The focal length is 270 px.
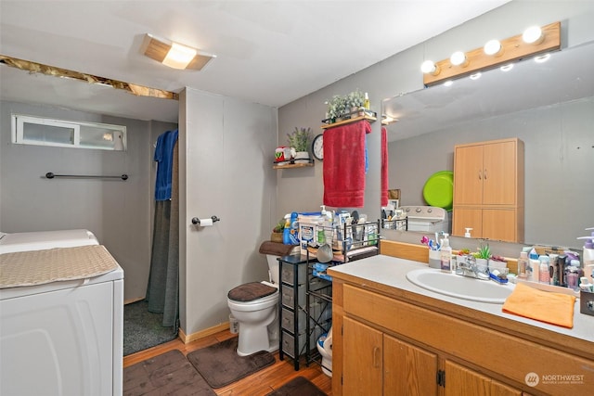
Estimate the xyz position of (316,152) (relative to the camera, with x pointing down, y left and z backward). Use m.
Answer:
(-0.41, -0.18, -2.42)

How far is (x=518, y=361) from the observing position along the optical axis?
87 cm

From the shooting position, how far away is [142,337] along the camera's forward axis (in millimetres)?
2453

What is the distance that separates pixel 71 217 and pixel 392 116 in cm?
333

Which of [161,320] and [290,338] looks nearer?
[290,338]

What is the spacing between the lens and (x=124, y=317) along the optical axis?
2801mm

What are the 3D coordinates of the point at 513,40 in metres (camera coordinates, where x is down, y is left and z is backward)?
(-0.79, -1.08, -1.34)

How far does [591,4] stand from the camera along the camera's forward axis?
1.17m

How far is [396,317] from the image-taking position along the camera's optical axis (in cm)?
119

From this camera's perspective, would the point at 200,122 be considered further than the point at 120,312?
Yes

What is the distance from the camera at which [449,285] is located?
1363 mm

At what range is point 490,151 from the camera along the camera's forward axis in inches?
55.1

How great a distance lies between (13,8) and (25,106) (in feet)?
5.85

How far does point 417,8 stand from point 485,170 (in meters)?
0.92

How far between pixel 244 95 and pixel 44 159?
216 centimetres

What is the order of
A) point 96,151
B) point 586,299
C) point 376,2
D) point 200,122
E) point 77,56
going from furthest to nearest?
point 96,151, point 200,122, point 77,56, point 376,2, point 586,299

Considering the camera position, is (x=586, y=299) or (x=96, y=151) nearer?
(x=586, y=299)

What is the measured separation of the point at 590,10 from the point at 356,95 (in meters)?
1.14

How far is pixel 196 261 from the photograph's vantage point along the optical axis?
245 cm

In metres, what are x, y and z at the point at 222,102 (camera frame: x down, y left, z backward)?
(-0.92, 0.72, -2.59)

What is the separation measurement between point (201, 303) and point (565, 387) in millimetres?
2407

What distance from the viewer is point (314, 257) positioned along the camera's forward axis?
2.01 meters

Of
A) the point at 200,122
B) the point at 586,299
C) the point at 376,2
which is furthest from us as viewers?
the point at 200,122
